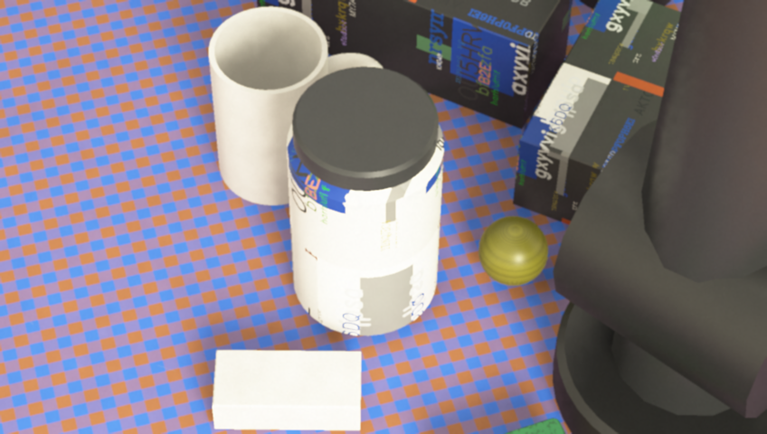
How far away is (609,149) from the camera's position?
1.065m

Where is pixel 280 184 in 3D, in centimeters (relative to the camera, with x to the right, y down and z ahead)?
(-6.0, -1.9, 110.1)

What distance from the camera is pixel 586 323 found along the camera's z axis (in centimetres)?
102.3

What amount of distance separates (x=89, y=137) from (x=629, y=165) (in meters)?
0.374

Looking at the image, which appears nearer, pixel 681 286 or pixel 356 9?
pixel 681 286

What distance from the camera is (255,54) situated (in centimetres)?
110.3

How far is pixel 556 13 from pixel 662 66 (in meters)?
0.071

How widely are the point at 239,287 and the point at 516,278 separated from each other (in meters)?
0.159

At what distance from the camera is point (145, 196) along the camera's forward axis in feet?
3.669

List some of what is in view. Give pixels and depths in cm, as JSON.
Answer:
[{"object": "box", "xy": [287, 390], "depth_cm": 100.8}, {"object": "ball", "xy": [513, 250], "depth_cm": 105.2}]

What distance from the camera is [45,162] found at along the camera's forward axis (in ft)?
3.720

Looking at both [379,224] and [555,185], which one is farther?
[555,185]

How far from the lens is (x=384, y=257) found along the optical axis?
3.267ft

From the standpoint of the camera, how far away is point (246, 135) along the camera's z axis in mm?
1068

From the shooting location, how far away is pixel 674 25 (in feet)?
3.690

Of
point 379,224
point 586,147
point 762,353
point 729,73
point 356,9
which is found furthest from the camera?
point 356,9

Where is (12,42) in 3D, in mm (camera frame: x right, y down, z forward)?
(-236, -111, 1194)

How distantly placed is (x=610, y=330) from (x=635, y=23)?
208 millimetres
